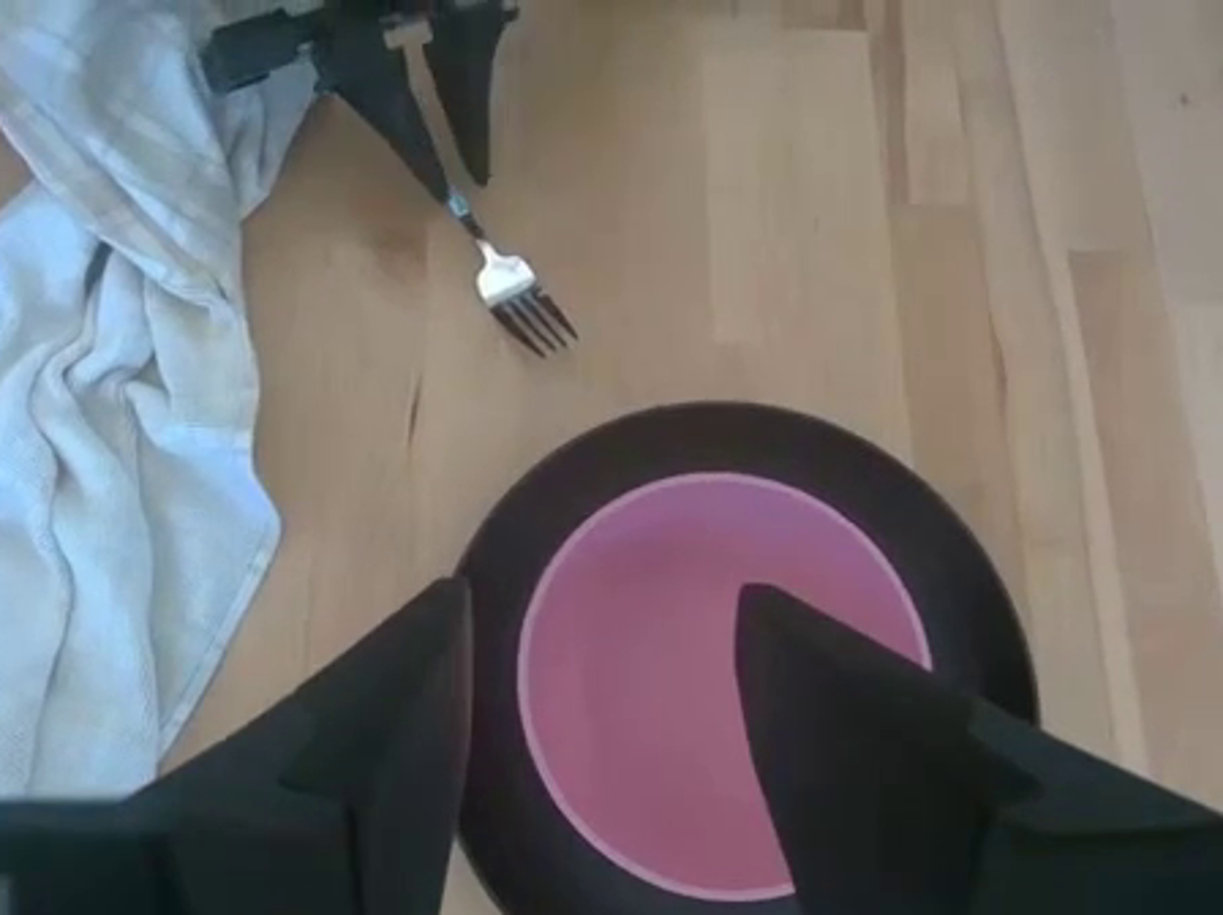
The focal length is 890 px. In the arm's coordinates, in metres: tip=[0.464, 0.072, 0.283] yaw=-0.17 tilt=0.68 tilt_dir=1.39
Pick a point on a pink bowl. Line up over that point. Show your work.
Pink bowl: pixel (709, 668)
Where the gripper would land: (553, 732)
Error right in the picture ≈ 0.068 m
Error up in the picture ≈ 0.030 m
Picture right, in the arm's axes = (cos(yaw), sin(yaw)) = (cos(-0.17), sin(-0.17)) = (0.986, -0.169)
Picture up, in the arm's axes = (-sin(yaw), cos(yaw)) = (0.169, 0.986)
Move = error right · picture right + error up · picture up = 0.068 · (0.986, -0.169) + 0.030 · (0.169, 0.986) = (0.072, 0.018) m
Target = tip + move = (0.464, 0.072) + (0.072, 0.018) = (0.536, 0.090) m
Length of the move = √(0.072² + 0.018²) = 0.074 m
Already lined up (within 0.02 m)? 0.074 ≥ 0.02, so no
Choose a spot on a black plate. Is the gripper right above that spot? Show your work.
Black plate: pixel (941, 556)
Where the gripper would land: (553, 732)
Error right in the picture ≈ 0.168 m
Error up in the picture ≈ 0.075 m
Picture right, in the arm's axes = (cos(yaw), sin(yaw)) = (cos(-0.17), sin(-0.17)) = (0.986, -0.169)
Picture up, in the arm's axes = (-sin(yaw), cos(yaw)) = (0.169, 0.986)
Move = error right · picture right + error up · picture up = 0.168 · (0.986, -0.169) + 0.075 · (0.169, 0.986) = (0.178, 0.046) m
Target = tip + move = (0.464, 0.072) + (0.178, 0.046) = (0.642, 0.118) m
Length of the move = √(0.178² + 0.046²) = 0.184 m
Lined up (within 0.02 m)? 0.184 ≥ 0.02, so no
